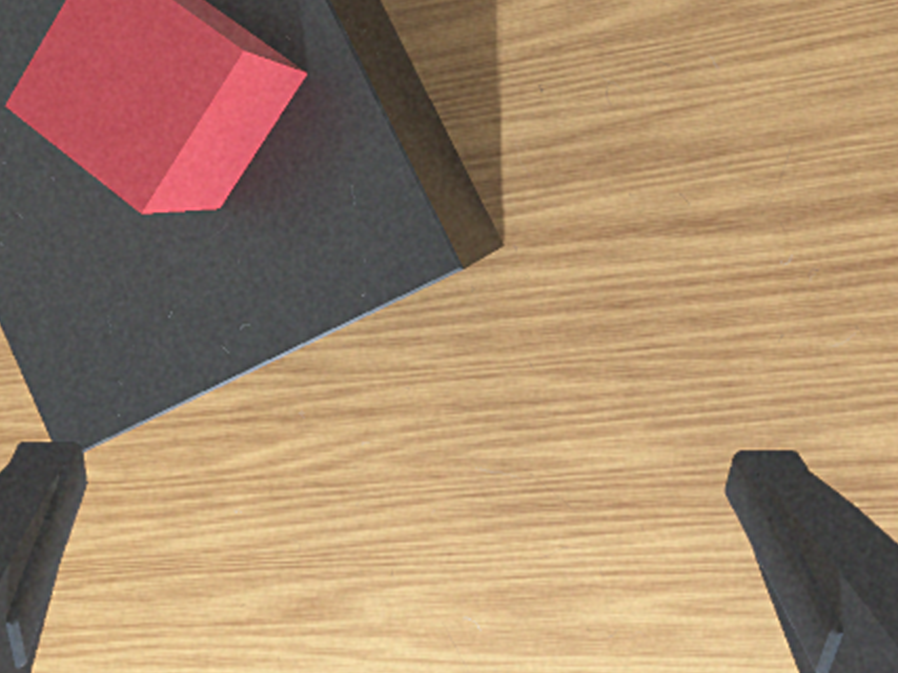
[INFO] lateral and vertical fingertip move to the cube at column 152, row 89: left 4.8 centimeters; up 2.6 centimeters
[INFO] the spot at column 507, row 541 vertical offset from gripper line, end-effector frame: down 14.0 centimeters
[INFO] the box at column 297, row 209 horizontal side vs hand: left
